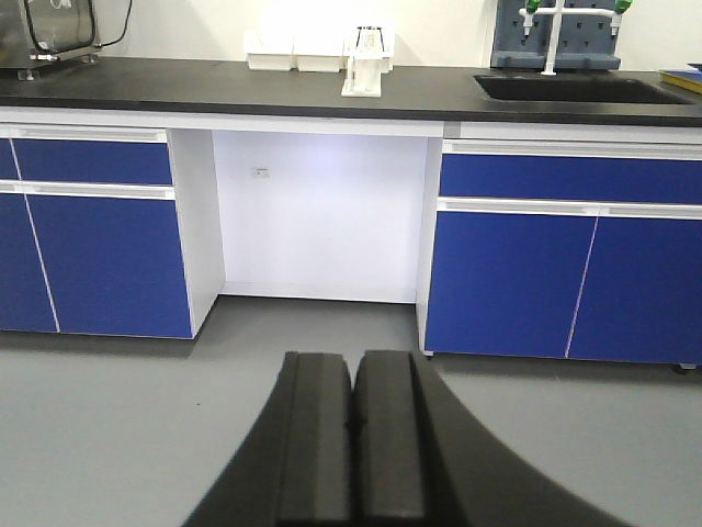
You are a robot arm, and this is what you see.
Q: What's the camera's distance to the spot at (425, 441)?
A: 0.09 m.
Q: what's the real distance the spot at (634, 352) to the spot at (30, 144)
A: 1.65 m.
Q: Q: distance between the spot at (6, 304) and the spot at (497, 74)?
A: 1.62 m.
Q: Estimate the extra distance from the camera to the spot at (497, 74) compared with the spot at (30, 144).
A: 0.39 m.
